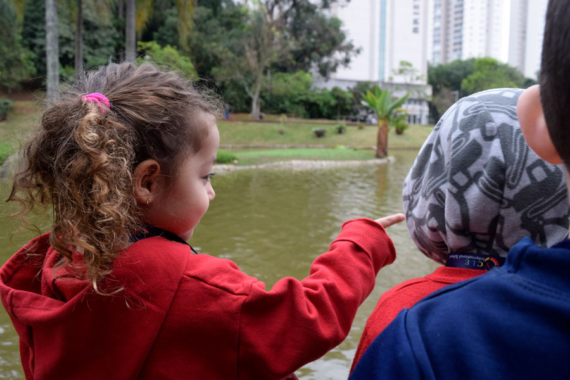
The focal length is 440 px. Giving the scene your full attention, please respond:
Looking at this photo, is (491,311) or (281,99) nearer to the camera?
(491,311)

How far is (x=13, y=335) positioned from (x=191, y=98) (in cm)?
182

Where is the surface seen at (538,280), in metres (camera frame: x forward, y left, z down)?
(0.42, -0.24, 0.09)

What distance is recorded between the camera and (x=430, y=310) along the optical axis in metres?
0.49

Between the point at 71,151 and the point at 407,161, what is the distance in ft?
45.0

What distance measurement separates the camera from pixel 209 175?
1.05 metres

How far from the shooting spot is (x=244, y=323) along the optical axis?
83 cm

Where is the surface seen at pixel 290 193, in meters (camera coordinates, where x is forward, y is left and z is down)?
(6.79, -0.08, 0.05)

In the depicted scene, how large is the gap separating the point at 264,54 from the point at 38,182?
24367 millimetres

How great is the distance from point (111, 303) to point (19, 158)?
418 millimetres

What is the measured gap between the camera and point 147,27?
87.8ft

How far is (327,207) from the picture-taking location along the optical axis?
5613 mm

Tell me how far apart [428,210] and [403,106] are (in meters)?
44.0

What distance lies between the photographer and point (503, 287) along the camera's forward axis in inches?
17.3

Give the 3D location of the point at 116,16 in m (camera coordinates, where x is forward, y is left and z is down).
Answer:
(26.80, 10.20, -10.47)

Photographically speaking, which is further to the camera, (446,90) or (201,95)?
(446,90)

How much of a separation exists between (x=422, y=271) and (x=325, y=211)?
2.16m

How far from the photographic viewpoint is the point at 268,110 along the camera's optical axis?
29875 millimetres

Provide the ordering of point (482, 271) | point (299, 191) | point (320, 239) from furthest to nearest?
point (299, 191)
point (320, 239)
point (482, 271)

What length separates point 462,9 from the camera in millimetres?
69375

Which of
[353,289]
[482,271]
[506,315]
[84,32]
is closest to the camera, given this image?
[506,315]

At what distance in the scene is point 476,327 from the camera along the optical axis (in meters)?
0.45

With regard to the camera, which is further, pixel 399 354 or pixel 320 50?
pixel 320 50
